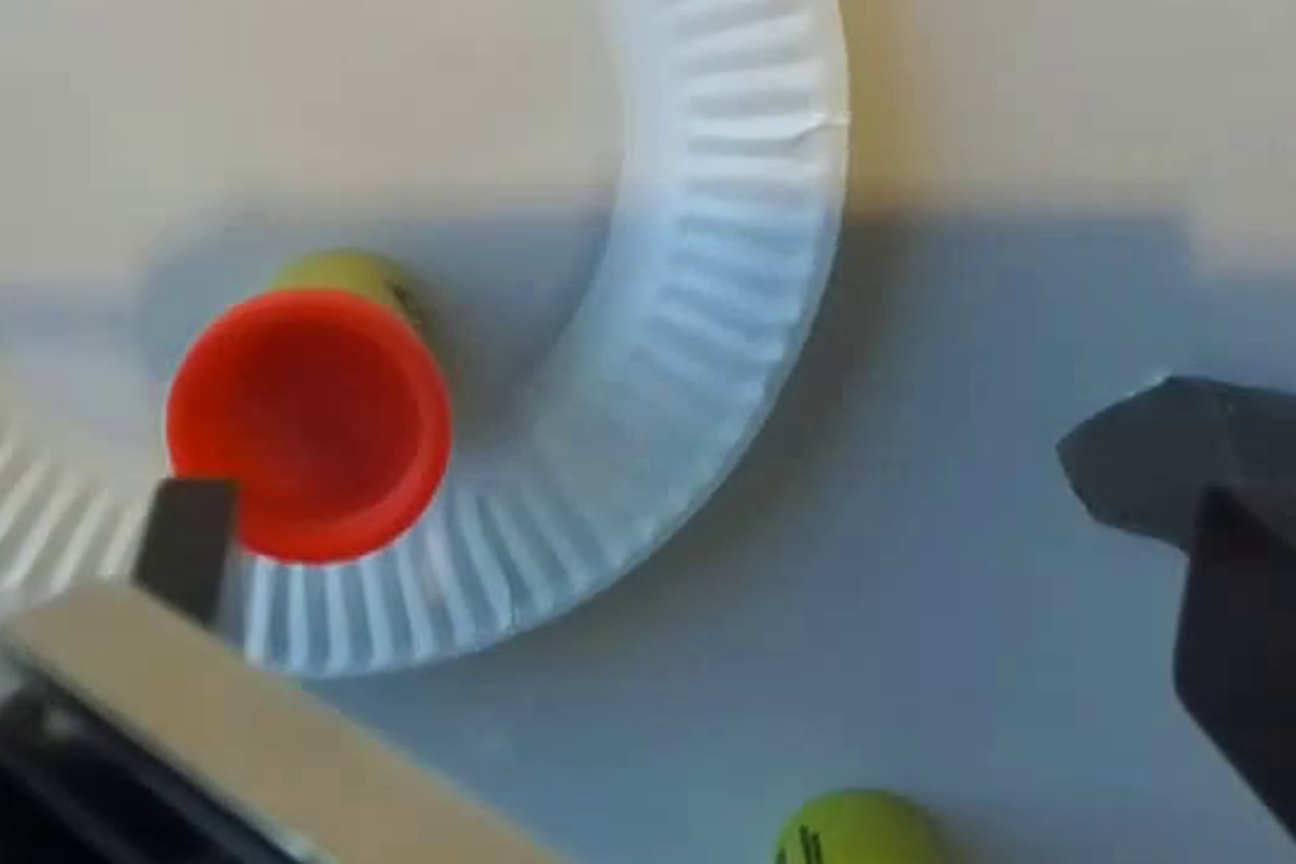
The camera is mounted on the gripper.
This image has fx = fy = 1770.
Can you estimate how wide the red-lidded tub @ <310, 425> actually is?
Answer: 5.1 cm wide.
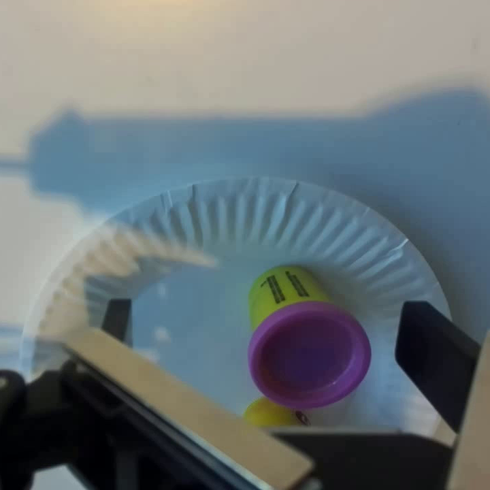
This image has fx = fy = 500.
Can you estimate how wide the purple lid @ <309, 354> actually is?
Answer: 5.0 cm wide.
